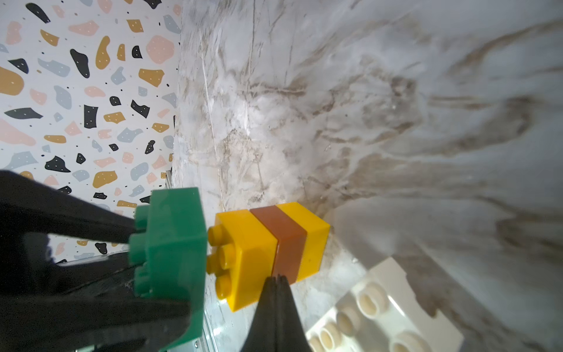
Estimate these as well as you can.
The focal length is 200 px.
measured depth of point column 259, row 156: 18 cm.
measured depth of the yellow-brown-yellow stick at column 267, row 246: 9 cm.
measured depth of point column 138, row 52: 46 cm.
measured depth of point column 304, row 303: 14 cm.
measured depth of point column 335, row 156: 11 cm.
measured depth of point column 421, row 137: 8 cm.
